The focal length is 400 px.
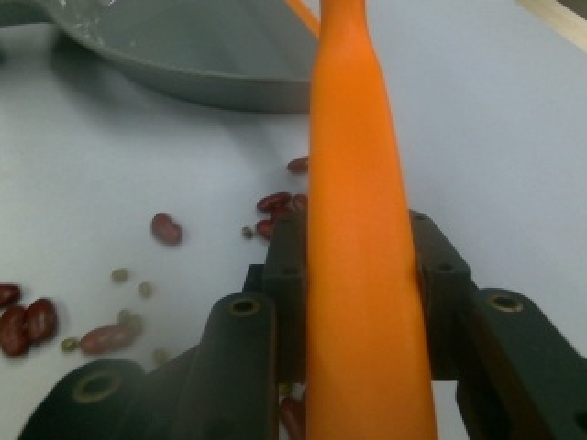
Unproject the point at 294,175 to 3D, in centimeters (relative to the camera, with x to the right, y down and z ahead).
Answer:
(0.1, -2.0, 18.1)

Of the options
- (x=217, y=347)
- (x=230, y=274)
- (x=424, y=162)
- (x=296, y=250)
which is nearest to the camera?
(x=217, y=347)

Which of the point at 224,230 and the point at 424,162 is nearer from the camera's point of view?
the point at 224,230

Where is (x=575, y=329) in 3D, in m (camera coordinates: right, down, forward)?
(0.109, 0.042, 0.148)

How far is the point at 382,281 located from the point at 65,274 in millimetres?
118

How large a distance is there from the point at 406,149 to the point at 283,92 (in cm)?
6.7

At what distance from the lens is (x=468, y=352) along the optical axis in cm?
6.8

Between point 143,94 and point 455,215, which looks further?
point 143,94

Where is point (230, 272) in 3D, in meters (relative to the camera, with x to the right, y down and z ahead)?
(-0.023, 0.019, 0.149)

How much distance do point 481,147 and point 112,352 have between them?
0.19 m

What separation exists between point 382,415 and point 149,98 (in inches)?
7.38

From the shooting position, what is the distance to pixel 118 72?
21.2 centimetres

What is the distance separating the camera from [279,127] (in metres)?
0.20

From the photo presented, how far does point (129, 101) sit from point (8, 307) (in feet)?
0.36

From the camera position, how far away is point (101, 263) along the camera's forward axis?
0.483 feet

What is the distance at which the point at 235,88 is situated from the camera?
0.602 feet

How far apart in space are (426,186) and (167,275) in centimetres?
12.0

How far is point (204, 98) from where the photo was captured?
19.4cm

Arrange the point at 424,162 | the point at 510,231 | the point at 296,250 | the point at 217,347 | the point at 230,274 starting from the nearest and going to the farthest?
1. the point at 217,347
2. the point at 296,250
3. the point at 230,274
4. the point at 510,231
5. the point at 424,162

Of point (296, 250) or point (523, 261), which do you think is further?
point (523, 261)

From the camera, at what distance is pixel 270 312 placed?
70mm

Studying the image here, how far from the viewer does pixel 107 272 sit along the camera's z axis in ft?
0.48

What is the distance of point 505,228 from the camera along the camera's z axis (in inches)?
6.85
